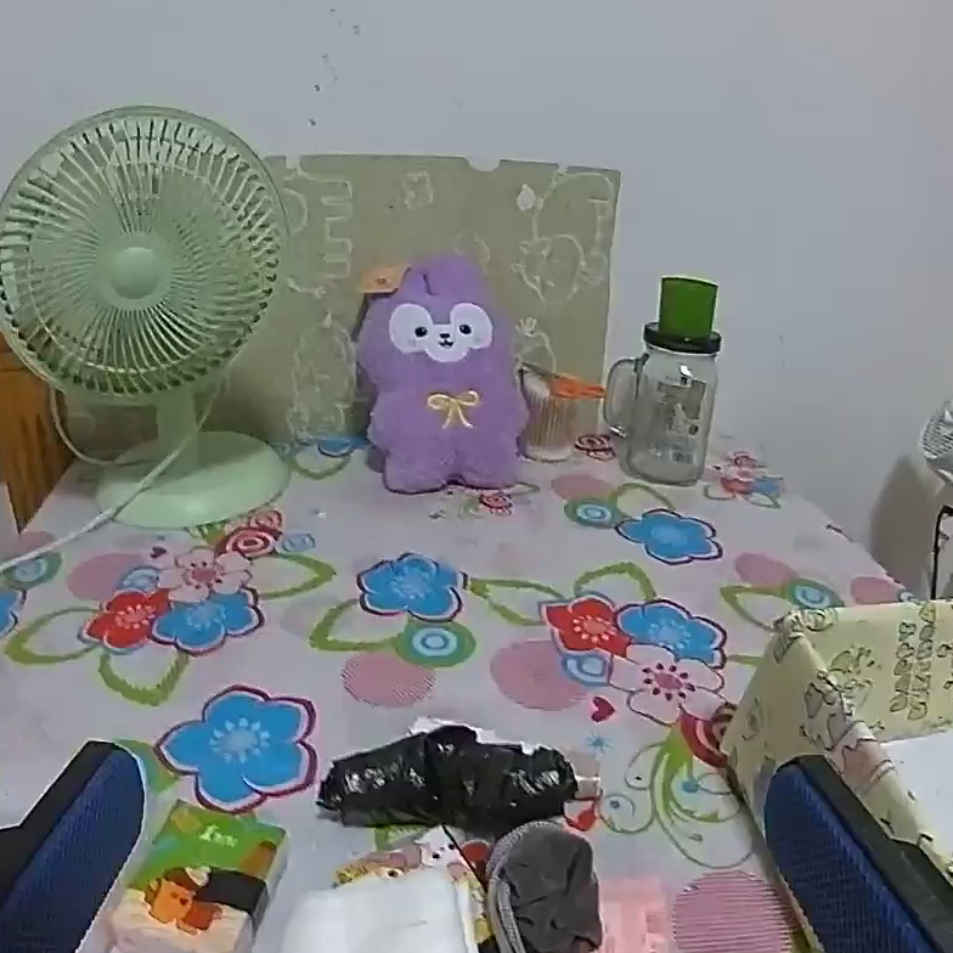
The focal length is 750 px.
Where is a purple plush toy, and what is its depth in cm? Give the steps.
Pixel: (439, 356)
Edges: (373, 384), (516, 365)
Size in the image = sqrt((516 - 373)**2 + (384 - 365)**2) = 144 px
True size ~ 12.9 cm
Depth = focal length * true size / size in the image = 750 * 12.9 / 144 = 67.2 cm
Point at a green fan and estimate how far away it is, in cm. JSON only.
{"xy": [135, 236], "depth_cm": 43.4}
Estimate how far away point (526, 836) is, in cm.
26.1
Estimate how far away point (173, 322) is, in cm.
47.4
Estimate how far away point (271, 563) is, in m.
0.533
